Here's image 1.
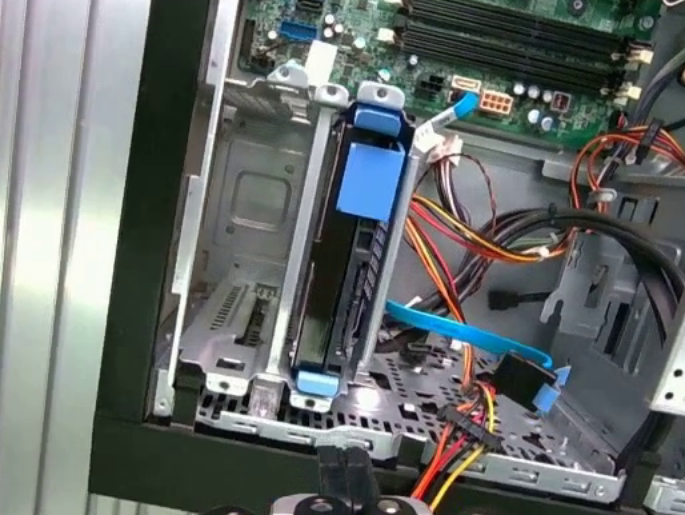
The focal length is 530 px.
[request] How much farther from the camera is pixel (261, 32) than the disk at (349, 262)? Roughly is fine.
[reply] 11 cm
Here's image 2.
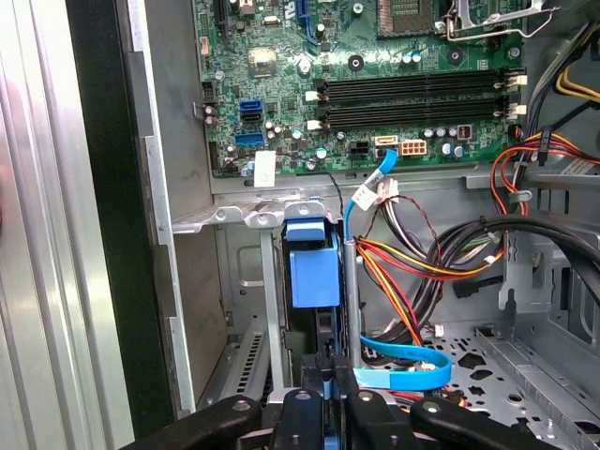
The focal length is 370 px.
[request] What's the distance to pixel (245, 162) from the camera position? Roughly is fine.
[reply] 29 cm
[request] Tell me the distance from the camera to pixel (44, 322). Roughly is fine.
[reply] 35 cm
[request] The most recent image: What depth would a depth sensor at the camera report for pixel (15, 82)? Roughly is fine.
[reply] 31 cm
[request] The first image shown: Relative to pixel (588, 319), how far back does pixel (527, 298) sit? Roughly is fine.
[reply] 5 cm
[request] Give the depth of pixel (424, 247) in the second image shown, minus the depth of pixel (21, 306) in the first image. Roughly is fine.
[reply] -5 cm
